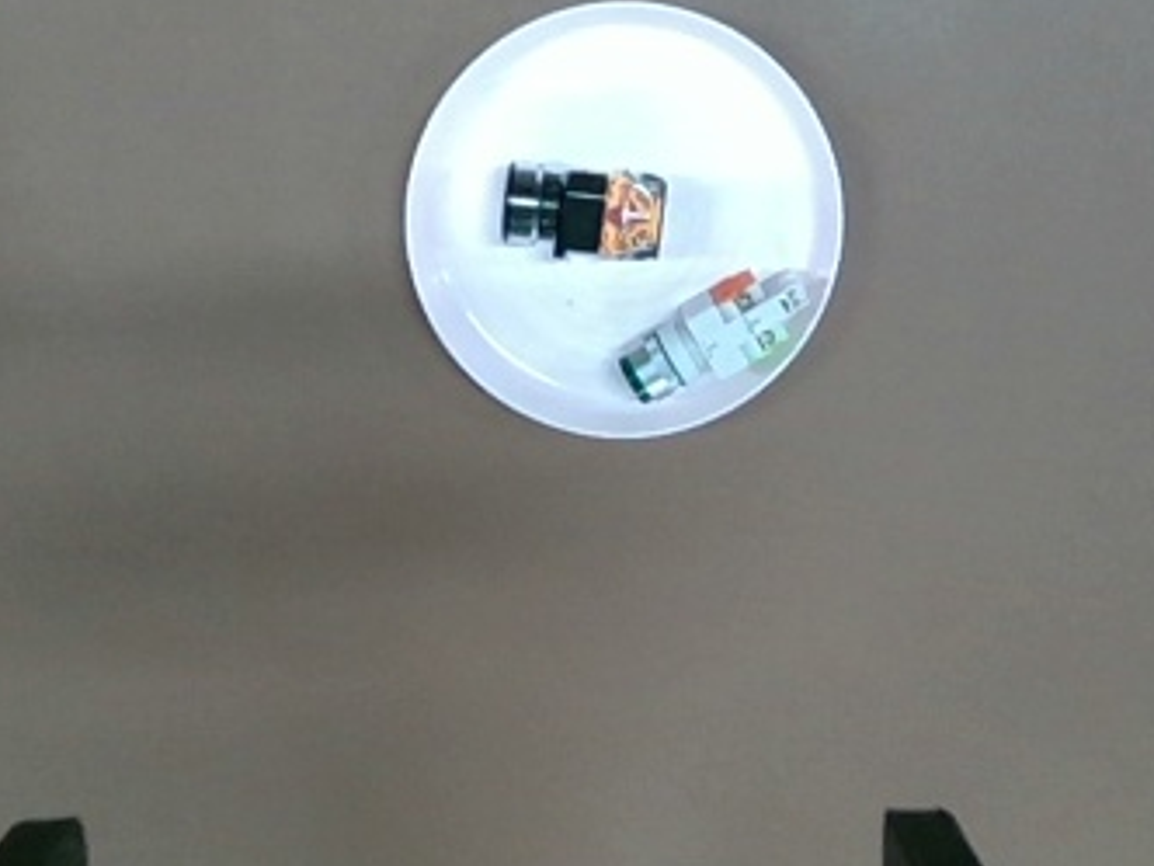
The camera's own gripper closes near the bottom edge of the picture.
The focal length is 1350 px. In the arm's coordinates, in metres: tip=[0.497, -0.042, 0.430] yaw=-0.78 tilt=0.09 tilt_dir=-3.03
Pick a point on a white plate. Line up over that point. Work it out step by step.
White plate: at (603, 85)
Going straight down, the gripper lands at: (598, 299)
Gap right in the picture ≈ 0.003 m
Gap up in the picture ≈ 0.091 m
Picture right, in the arm's axes = (cos(yaw), sin(yaw)) = (cos(-0.78), sin(-0.78)) = (0.711, -0.703)
Picture up, in the arm's axes = (-sin(yaw), cos(yaw)) = (0.703, 0.711)
Move = gap right * picture right + gap up * picture up = 0.003 * (0.711, -0.703) + 0.091 * (0.703, 0.711) = (0.066, 0.063) m
New position = tip + move = (0.497, -0.042) + (0.066, 0.063) = (0.563, 0.021) m
Length of the move = sqrt(0.066^2 + 0.063^2) = 0.091 m
Already lined up (within 0.02 m)? 0.091 >= 0.02, so no
